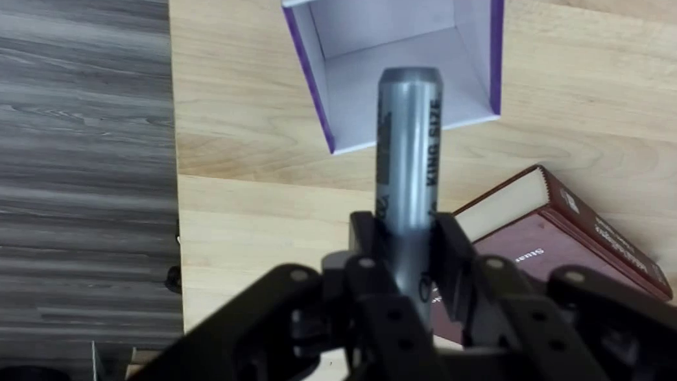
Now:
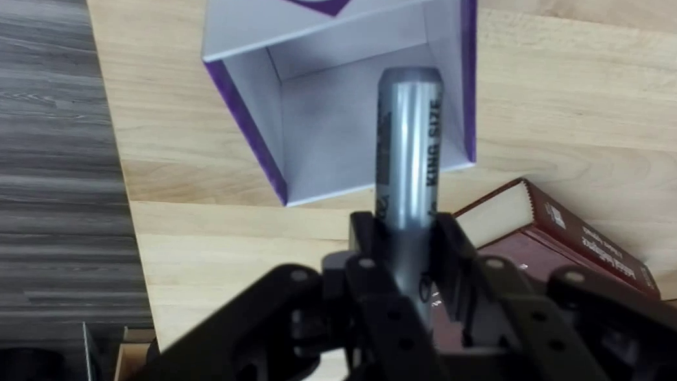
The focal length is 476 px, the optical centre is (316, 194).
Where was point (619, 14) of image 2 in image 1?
[625, 5]
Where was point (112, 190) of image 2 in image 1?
[130, 207]
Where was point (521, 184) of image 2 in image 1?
[537, 170]
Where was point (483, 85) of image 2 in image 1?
[503, 69]
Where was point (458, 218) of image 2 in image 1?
[477, 204]
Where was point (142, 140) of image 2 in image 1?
[197, 113]
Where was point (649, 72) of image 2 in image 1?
[653, 61]
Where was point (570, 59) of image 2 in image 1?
[581, 46]
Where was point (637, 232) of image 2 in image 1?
[647, 228]
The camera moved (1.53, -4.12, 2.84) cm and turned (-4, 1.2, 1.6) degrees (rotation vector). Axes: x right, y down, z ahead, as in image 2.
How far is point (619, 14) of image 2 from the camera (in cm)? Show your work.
In image 1: (625, 5)
Lens distortion: small
With the camera's turn undone = (625, 5) rotated by (4, -1.2, -1.6) degrees = (614, -40)
Disparity in y = -40 - 14 = -54 px
Pixels from centre = -40 - 194 = -234 px
Depth = (focal length × move down - pixels from centre × move ahead) / disparity = (476 × (-4.12) - (-234) × 2.84) / (-54) = (-1961.12 - (-664.56)) / (-54) = -1296.56 / (-54) = 24.0 cm
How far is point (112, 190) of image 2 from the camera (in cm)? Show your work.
In image 1: (130, 207)
Lens distortion: small
With the camera's turn undone = (130, 207) rotated by (4, -1.2, -1.6) degrees = (118, 179)
Disparity in y = 179 - 190 = -11 px
Pixels from centre = 179 - 194 = -15 px
Depth = (focal length × move down - pixels from centre × move ahead) / disparity = (476 × (-4.12) - (-15) × 2.84) / (-11) = (-1961.12 - (-42.6)) / (-11) = -1918.52 / (-11) = 174.4 cm
